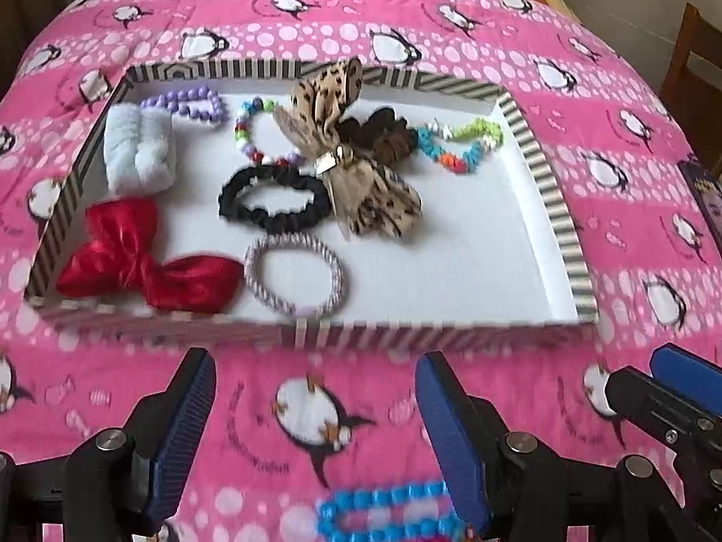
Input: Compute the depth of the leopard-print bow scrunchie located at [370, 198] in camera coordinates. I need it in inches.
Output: About 10.2 in.
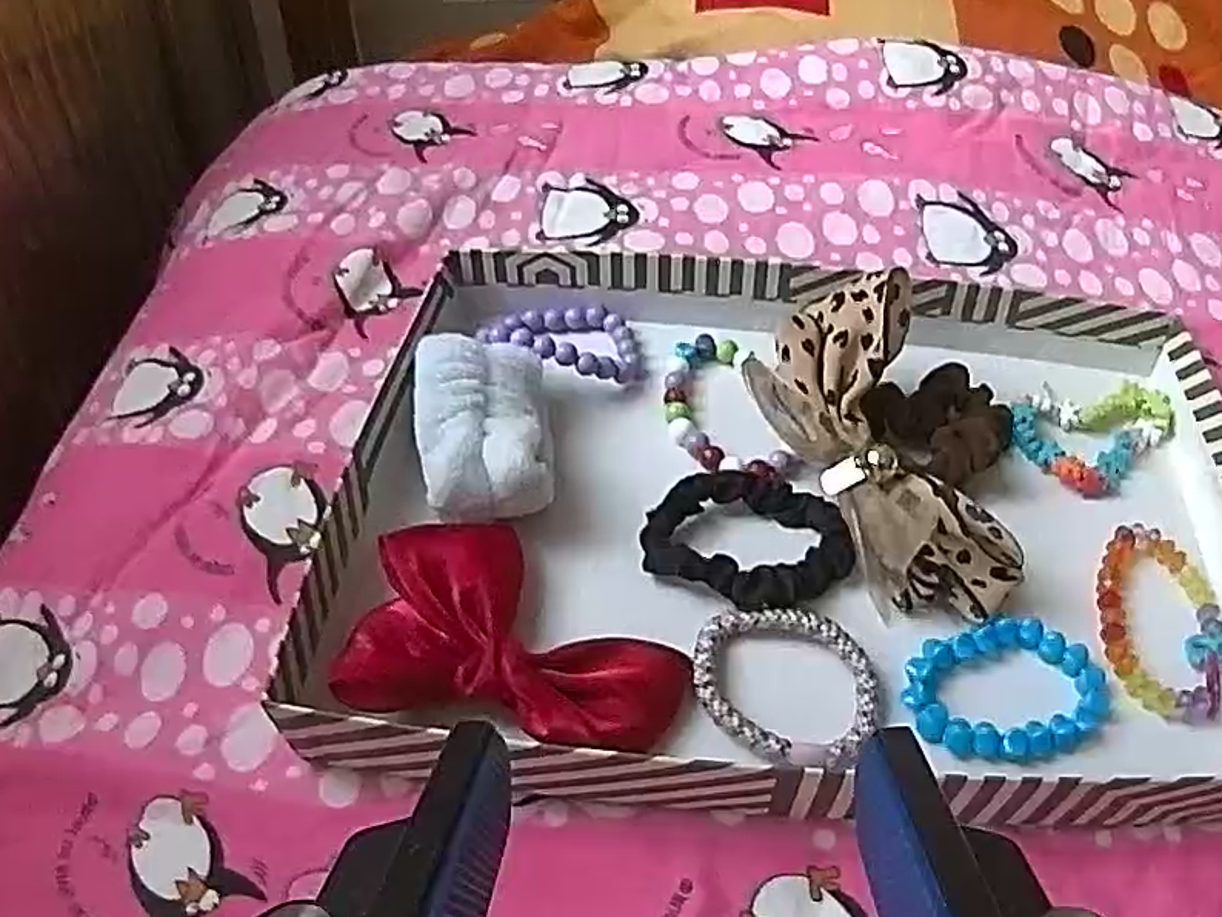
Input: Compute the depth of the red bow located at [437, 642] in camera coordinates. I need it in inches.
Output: About 11.1 in.
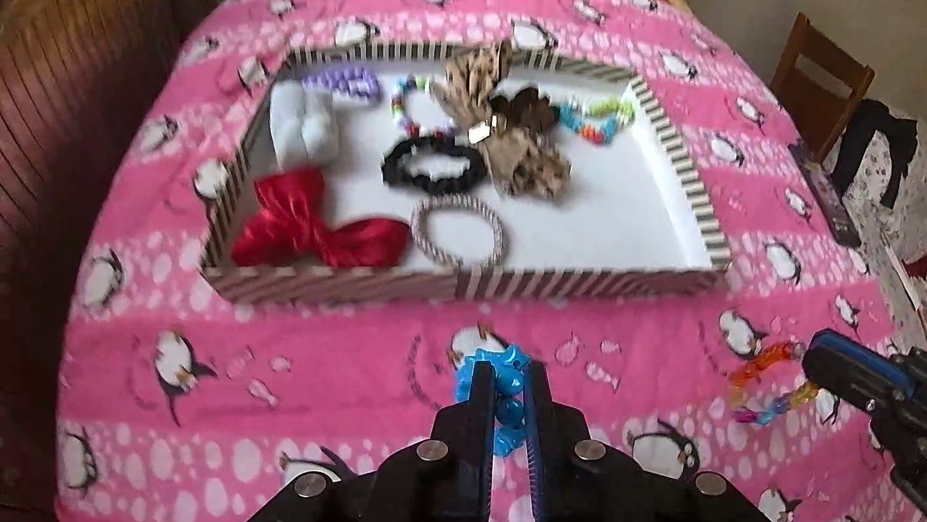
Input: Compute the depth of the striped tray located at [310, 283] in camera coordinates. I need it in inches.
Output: About 7.4 in.
